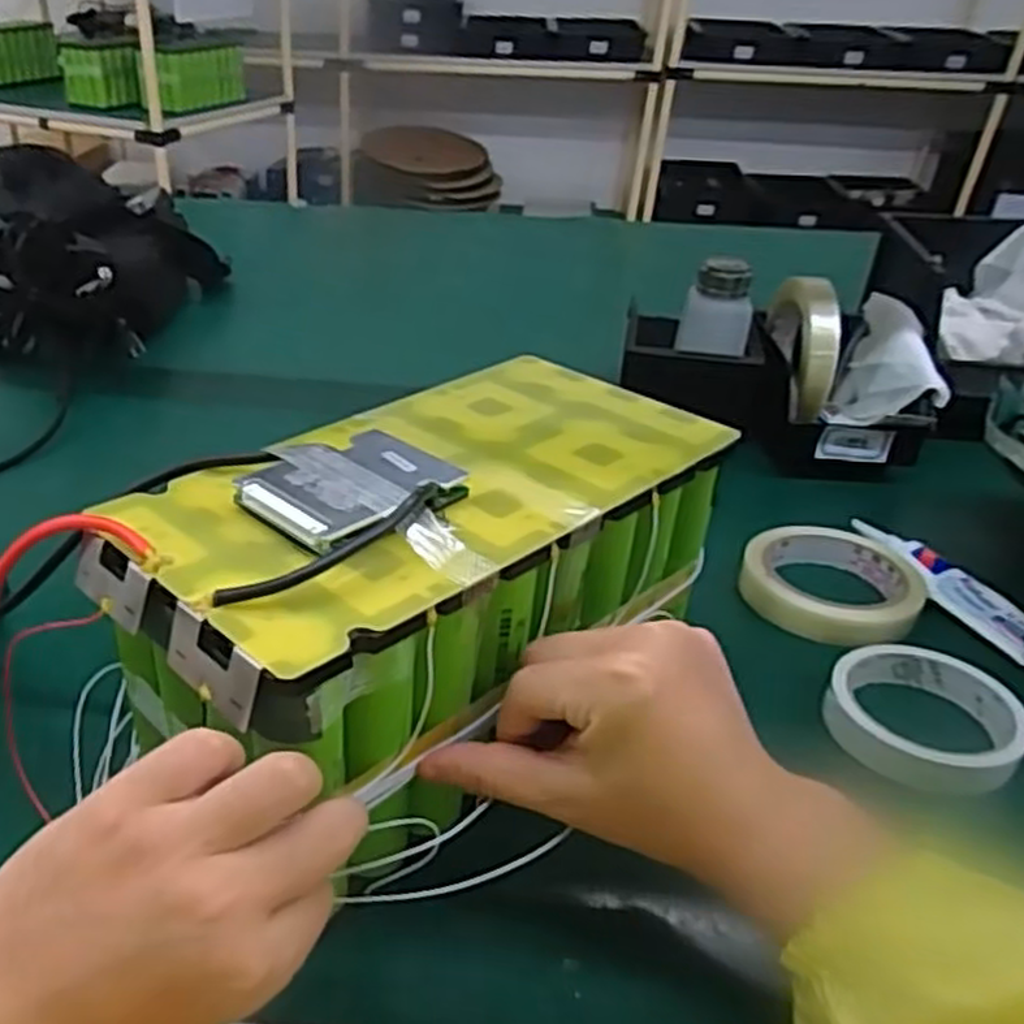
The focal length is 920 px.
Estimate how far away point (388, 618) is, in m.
0.356
